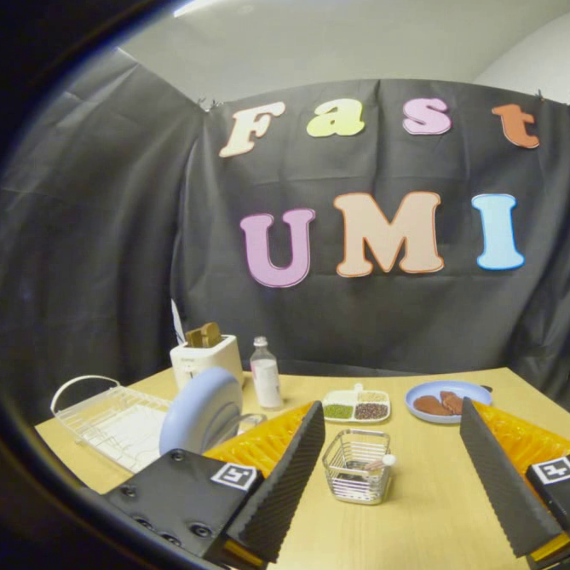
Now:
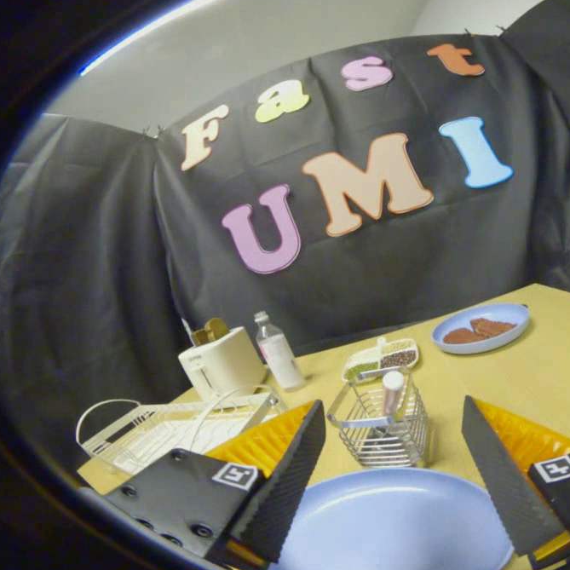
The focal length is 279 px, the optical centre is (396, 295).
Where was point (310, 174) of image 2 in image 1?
[339, 208]
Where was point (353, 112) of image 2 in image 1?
[399, 156]
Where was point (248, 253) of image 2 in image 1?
[255, 261]
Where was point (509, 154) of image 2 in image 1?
[526, 242]
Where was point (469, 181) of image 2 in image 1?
[481, 260]
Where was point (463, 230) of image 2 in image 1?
[460, 302]
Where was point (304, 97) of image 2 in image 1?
[359, 124]
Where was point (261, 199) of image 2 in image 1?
[285, 216]
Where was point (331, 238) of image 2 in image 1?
[338, 276]
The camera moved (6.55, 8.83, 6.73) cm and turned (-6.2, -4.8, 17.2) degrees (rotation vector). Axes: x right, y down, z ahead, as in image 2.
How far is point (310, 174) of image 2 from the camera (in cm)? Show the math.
Match in image 1: (339, 208)
Lens distortion: too large to triangulate
Estimated depth ≈ 87.4 cm
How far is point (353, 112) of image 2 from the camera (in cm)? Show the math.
Match in image 1: (399, 156)
Lens distortion: too large to triangulate
Estimated depth ≈ 81.3 cm
